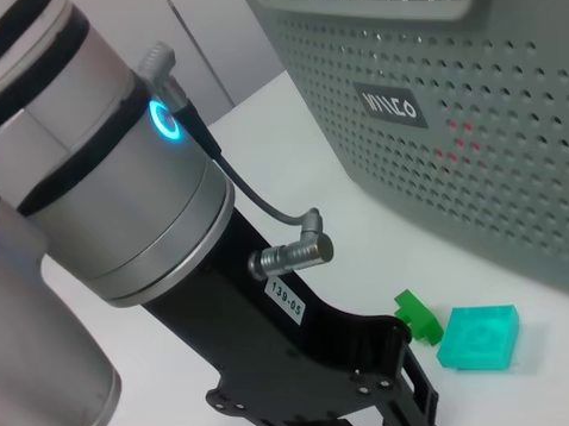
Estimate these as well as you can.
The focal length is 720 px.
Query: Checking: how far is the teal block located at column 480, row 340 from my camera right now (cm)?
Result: Roughly 33.5 centimetres.
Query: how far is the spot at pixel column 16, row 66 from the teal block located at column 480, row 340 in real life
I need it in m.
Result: Roughly 0.239 metres.
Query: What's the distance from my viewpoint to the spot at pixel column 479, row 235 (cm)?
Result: Roughly 36.4 centimetres.
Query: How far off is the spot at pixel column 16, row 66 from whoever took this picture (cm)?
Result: Roughly 18.5 centimetres.
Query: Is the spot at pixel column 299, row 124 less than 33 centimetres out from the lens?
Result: Nope.
